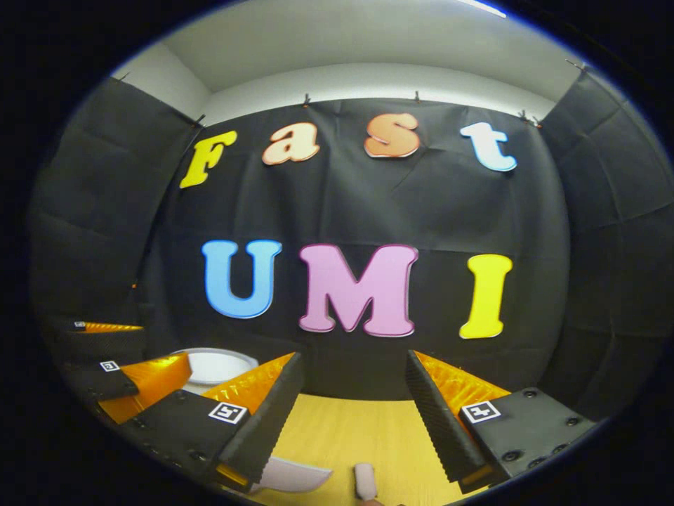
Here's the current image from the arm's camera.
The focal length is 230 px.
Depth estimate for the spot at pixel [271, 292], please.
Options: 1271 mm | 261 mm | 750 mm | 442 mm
442 mm
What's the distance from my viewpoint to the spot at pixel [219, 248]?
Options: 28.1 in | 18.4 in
18.4 in
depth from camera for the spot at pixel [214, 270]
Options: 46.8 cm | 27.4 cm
46.8 cm
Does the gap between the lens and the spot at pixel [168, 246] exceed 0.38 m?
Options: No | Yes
Yes
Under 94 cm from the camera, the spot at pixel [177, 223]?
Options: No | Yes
Yes
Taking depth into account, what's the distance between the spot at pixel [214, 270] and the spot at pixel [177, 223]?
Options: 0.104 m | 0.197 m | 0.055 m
0.197 m
